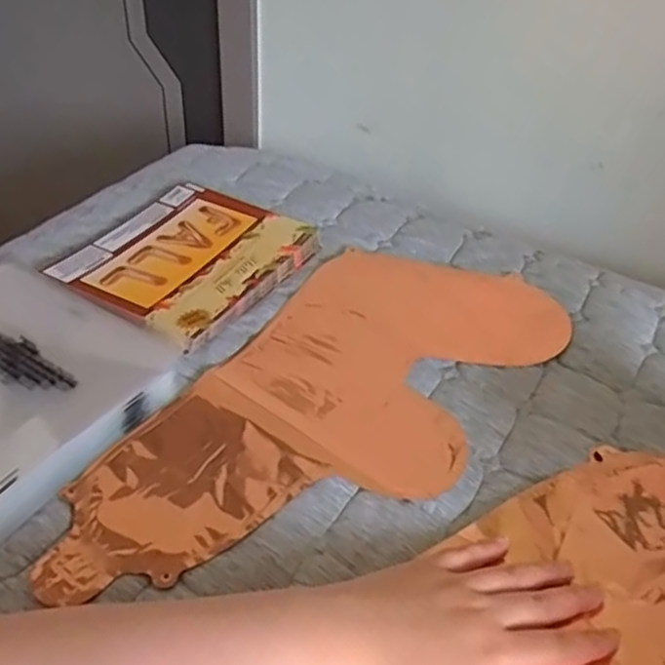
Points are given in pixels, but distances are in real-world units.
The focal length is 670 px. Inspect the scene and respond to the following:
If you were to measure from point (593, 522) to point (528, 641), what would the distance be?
113 mm

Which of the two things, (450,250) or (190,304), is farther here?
(450,250)

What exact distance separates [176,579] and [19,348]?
229 millimetres

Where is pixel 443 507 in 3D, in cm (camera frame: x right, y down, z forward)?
(7.3, 11.5, 44.4)

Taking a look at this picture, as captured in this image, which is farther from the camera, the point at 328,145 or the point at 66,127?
the point at 66,127

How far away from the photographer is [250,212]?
682mm

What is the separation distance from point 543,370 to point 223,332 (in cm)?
26.2

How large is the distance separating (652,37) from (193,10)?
628 millimetres

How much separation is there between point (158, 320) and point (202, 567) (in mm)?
220

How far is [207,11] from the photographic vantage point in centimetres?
97.8

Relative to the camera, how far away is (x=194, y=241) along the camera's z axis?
2.109 ft

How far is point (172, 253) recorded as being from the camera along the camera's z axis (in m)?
0.622

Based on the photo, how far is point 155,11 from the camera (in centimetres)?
104.1

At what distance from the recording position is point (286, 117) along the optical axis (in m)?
0.992

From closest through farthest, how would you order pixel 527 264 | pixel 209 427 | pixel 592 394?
pixel 209 427, pixel 592 394, pixel 527 264

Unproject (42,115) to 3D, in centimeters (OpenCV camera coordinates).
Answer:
(-74.4, -55.6, 172.9)

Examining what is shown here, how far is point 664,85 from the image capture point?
76.6 centimetres

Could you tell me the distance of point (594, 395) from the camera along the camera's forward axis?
0.526 meters

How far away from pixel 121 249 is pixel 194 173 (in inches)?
6.92

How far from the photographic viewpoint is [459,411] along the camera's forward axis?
0.507m

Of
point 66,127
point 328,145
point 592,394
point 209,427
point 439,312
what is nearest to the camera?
point 209,427

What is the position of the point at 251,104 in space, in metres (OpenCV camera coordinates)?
(-0.123, -0.343, 1.015)

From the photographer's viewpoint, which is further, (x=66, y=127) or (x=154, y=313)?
(x=66, y=127)
